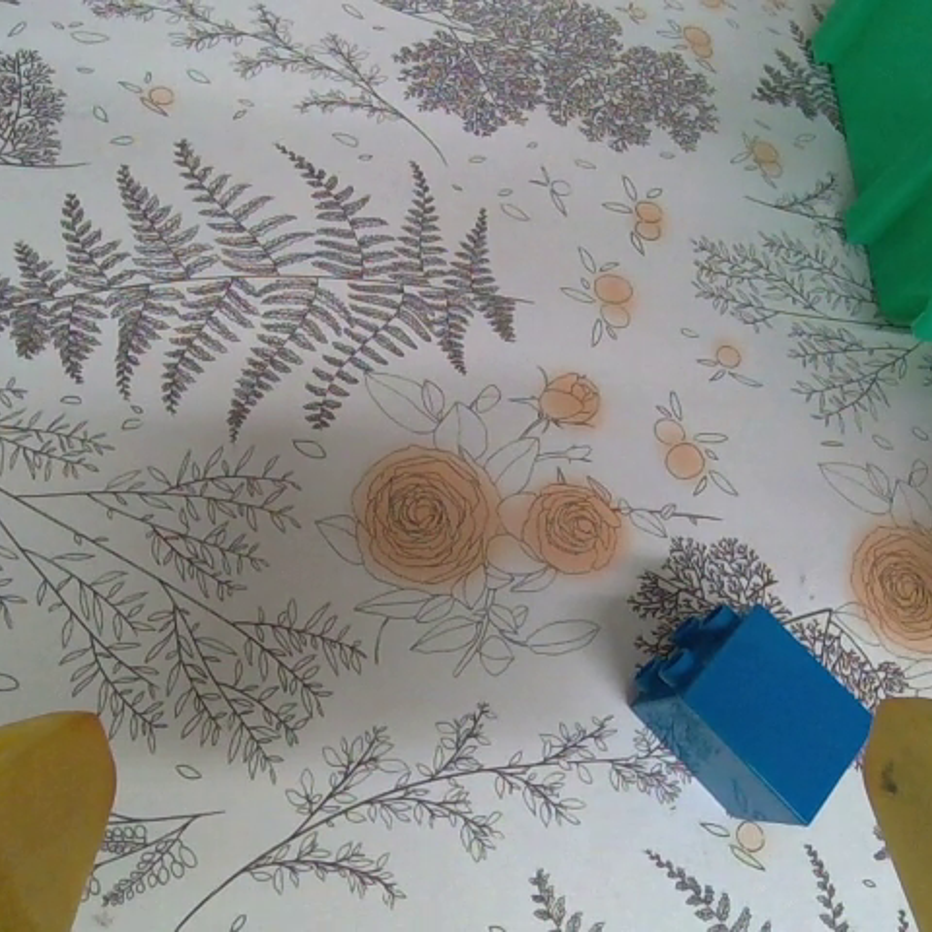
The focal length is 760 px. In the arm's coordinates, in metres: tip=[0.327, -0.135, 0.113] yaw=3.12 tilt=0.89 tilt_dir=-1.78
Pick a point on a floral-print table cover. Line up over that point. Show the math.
Floral-print table cover: pixel (233, 193)
Where the gripper would land: (397, 774)
Error right in the image: about -0.057 m
Error up in the image: about 0.165 m
Image right, in the arm's axes = (cos(yaw), sin(yaw)) = (cos(3.12), sin(3.12)) = (-1.000, 0.022)
Image up, in the arm's axes = (-sin(yaw), cos(yaw)) = (-0.022, -1.000)
Move = error right * image right + error up * image up = -0.057 * (-1.000, 0.022) + 0.165 * (-0.022, -1.000) = (0.053, -0.166) m
Target = tip + move = (0.327, -0.135) + (0.053, -0.166) = (0.380, -0.301) m
Length of the move = sqrt(0.053^2 + (-0.166)^2) = 0.174 m
Lined up before the move (within 0.02 m)? 0.174 >= 0.02, so no
